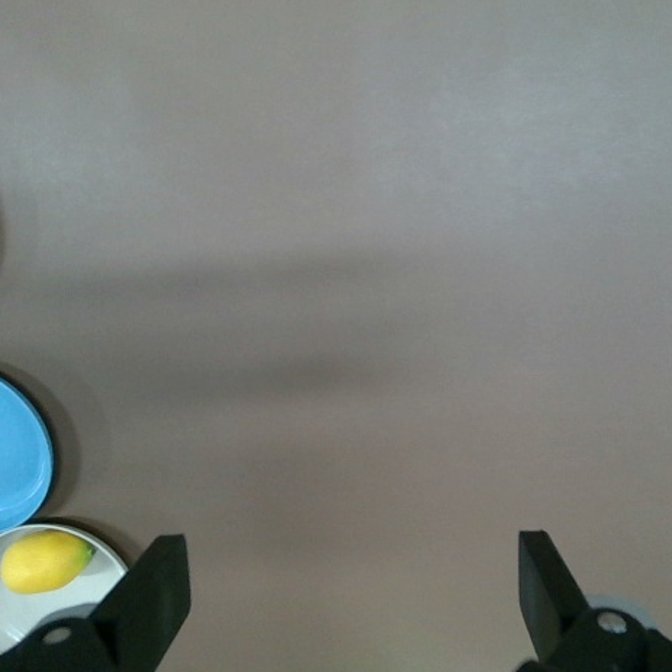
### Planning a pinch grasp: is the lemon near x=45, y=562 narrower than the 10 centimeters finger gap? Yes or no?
Yes.

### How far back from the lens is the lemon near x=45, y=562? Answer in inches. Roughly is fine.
Depth: 23 inches.

